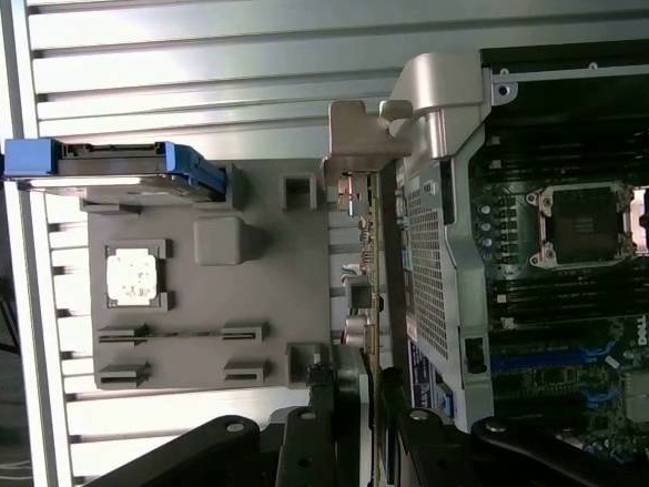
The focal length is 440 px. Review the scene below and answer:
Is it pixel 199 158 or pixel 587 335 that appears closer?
pixel 199 158

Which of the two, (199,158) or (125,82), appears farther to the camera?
(125,82)

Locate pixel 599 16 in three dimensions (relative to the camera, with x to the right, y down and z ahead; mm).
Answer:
(257, -212, 405)

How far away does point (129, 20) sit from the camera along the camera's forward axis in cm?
40.8

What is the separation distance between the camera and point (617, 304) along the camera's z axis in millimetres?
384

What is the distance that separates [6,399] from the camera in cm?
125.0

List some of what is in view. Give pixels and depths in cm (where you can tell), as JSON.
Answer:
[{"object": "open computer case", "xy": [450, 242], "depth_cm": 25.1}, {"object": "worktop", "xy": [199, 72], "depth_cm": 40.7}, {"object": "gpu", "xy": [368, 315]}, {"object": "grey parts holder", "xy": [275, 272], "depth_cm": 40.2}]

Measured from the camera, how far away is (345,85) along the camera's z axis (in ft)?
1.332

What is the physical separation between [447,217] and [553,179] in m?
0.192

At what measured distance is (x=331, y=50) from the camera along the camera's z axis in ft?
1.331

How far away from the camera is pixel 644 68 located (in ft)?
0.786

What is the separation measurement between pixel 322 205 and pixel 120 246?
7.23 inches

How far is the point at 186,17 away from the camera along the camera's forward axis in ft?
1.335

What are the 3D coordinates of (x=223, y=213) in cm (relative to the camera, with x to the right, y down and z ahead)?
(-9.1, -2.7, 39.8)

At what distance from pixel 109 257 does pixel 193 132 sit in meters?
0.136

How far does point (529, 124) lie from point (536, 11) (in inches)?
4.61

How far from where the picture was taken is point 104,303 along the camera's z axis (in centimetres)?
39.0
